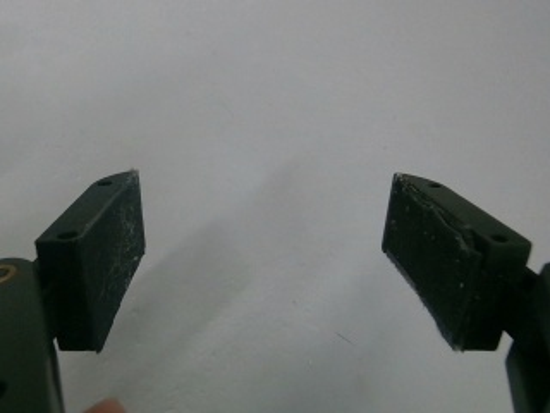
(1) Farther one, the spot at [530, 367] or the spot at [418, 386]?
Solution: the spot at [418, 386]
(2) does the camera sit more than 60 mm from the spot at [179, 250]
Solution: yes
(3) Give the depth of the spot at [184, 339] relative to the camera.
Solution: about 125 mm
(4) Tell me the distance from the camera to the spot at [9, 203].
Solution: about 128 mm
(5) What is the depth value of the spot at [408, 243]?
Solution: about 100 mm
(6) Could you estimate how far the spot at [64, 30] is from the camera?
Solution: about 166 mm
